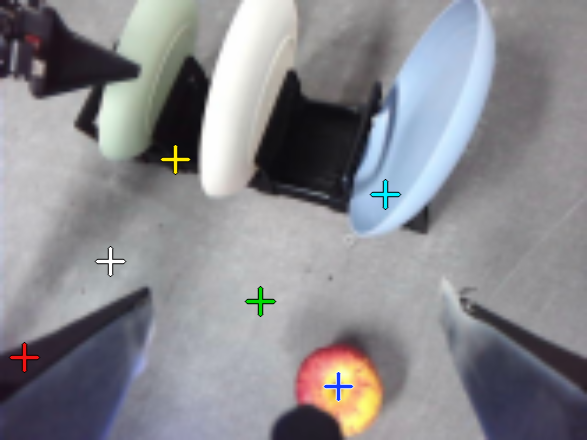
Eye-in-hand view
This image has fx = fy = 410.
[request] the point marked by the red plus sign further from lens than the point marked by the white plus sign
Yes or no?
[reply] No
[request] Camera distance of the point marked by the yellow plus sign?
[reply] 18.9 inches
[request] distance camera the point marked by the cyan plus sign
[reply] 14.7 inches
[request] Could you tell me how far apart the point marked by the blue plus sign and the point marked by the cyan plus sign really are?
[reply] 6.6 inches
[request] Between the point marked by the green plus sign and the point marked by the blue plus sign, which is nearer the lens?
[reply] The point marked by the blue plus sign
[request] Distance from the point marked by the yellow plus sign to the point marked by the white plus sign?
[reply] 5.8 inches
